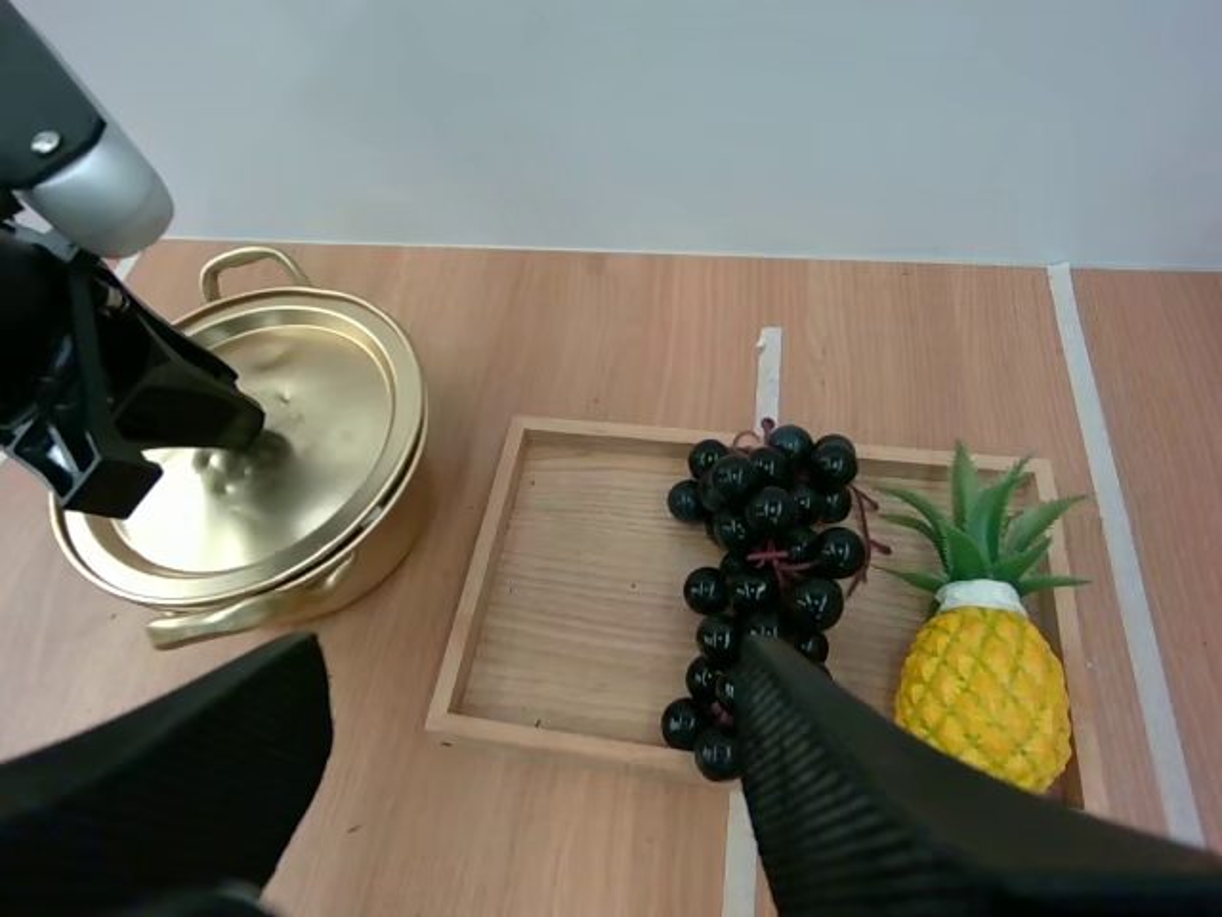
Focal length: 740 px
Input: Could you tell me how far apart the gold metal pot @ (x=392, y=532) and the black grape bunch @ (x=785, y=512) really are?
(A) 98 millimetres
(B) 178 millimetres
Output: (B) 178 millimetres
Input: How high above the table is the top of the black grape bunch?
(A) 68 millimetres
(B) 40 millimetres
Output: (A) 68 millimetres
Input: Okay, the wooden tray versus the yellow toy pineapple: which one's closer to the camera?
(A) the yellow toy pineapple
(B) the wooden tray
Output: (A) the yellow toy pineapple
